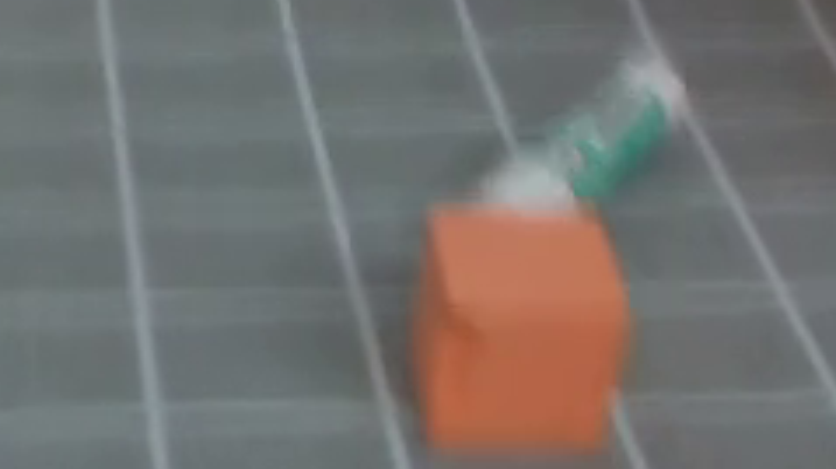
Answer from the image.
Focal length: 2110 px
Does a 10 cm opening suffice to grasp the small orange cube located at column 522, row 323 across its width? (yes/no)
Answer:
Yes
